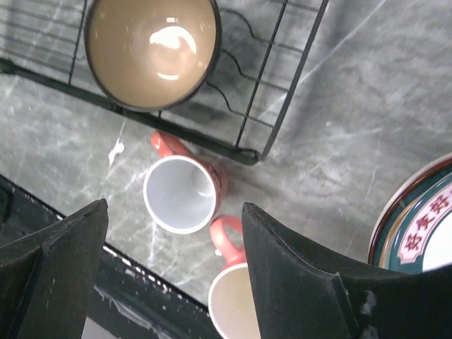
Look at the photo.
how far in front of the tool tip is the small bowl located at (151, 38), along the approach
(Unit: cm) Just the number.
19.1

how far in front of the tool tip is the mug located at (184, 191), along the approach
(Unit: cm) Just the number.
12.4

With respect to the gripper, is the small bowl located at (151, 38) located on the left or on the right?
left

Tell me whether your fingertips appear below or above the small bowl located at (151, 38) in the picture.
below

